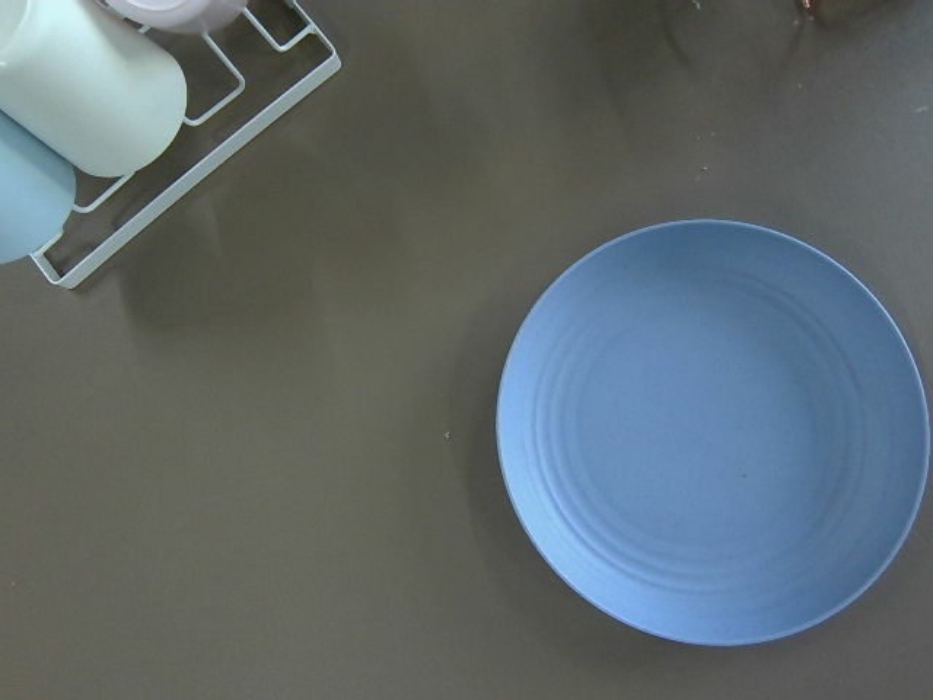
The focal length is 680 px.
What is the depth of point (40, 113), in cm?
29.9
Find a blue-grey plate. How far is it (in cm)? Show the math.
Position in the image: (715, 429)
Endpoints: (712, 220), (712, 643)
Apparent span = 643 - 220 = 423 px
Actual span: about 22.5 cm
Depth = focal length * actual span / apparent span = 680 * 22.5 / 423 = 36.2 cm
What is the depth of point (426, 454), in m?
0.398
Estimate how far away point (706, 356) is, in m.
0.389
